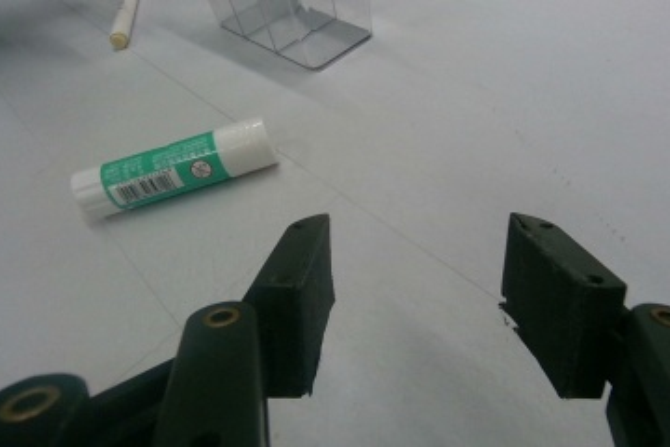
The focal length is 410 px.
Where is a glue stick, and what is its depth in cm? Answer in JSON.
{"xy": [157, 174], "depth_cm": 19.4}
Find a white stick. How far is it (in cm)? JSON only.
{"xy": [123, 19], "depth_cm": 33.6}
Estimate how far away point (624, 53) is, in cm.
24.3
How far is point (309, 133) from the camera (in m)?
0.232
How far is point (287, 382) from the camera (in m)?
0.076
